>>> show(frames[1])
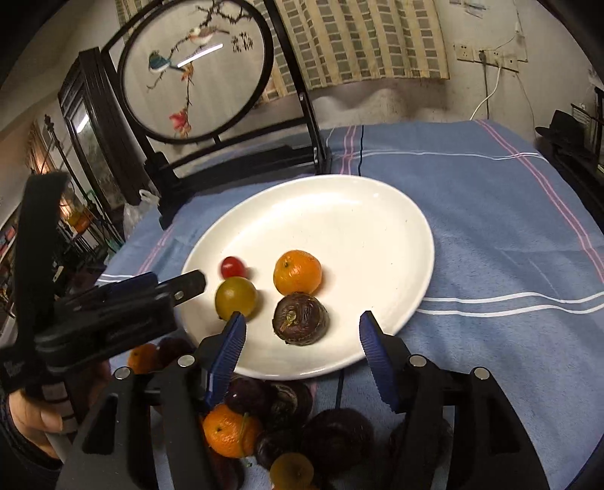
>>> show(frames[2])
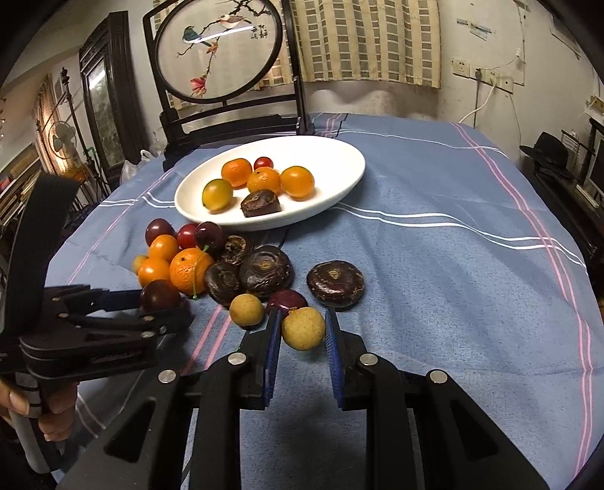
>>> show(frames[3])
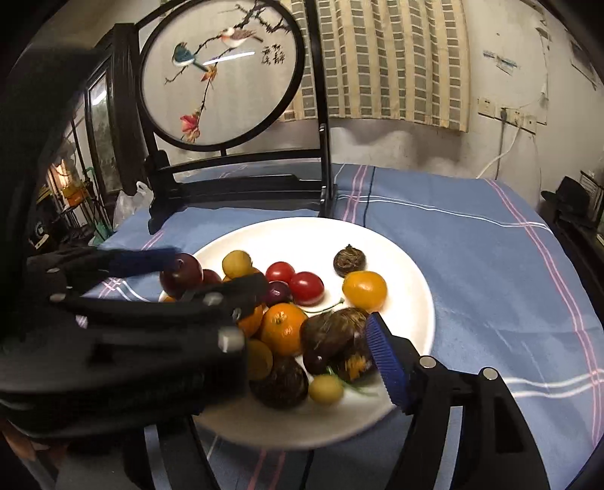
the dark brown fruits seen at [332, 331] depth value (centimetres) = 14.8
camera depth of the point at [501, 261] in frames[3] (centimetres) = 23.3
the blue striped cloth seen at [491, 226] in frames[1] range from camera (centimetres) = 19.8
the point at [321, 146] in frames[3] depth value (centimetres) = 30.5
